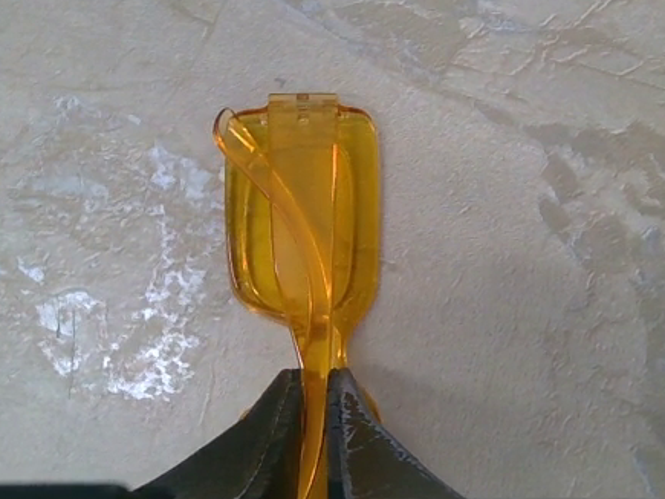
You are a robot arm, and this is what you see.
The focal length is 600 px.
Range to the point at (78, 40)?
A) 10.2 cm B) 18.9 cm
B
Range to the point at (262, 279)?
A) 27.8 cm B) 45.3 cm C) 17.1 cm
C
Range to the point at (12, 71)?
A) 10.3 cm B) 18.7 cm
B
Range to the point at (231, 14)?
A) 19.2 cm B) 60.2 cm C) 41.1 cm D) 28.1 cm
A
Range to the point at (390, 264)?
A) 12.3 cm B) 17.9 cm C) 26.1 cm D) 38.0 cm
B
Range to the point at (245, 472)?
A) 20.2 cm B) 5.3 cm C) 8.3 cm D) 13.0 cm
C
